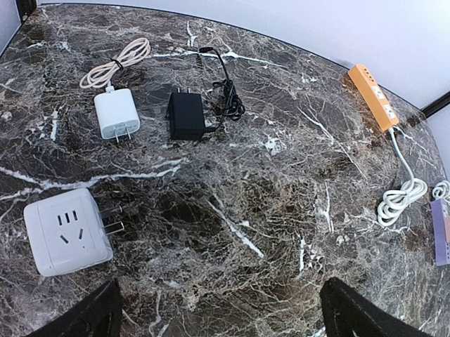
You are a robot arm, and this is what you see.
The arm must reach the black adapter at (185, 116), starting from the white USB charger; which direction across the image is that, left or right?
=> right
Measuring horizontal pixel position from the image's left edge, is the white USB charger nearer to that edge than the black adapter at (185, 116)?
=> yes
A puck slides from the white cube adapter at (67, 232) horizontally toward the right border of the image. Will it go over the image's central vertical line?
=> yes
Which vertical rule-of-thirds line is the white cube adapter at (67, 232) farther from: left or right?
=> right
